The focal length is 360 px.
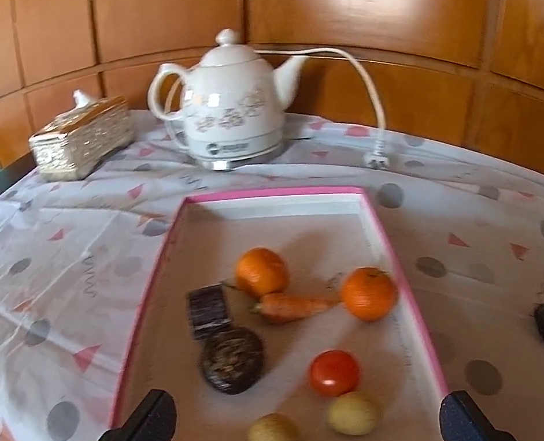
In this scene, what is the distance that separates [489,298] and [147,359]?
0.285m

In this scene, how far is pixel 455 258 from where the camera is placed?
1.031 ft

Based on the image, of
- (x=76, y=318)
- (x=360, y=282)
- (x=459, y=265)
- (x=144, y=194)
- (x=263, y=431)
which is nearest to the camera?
(x=263, y=431)

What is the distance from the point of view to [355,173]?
1.339 feet

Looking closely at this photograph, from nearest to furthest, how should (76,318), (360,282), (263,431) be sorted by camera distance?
(263,431), (360,282), (76,318)

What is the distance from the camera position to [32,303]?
11.45 inches

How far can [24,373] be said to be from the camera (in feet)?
0.722

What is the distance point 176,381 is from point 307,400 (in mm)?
88

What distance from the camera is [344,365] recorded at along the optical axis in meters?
0.192

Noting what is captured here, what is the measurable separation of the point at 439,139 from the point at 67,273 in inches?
21.58

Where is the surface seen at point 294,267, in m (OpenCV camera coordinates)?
(0.019, 0.041, 0.305)

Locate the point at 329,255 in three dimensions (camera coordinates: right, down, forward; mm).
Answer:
(52, 31, 316)

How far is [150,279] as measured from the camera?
26.0 cm

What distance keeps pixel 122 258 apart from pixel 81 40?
0.661 metres

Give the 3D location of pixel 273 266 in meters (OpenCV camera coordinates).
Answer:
(0.001, 0.034, 0.259)

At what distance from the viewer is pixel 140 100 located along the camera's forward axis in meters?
0.720

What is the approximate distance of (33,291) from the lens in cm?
30.7

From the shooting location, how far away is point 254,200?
0.372m

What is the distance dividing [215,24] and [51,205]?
0.408 m

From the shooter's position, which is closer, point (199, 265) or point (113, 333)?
point (113, 333)

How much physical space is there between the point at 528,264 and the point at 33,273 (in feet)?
1.793

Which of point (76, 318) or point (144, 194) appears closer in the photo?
point (76, 318)

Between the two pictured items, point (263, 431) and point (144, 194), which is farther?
point (144, 194)
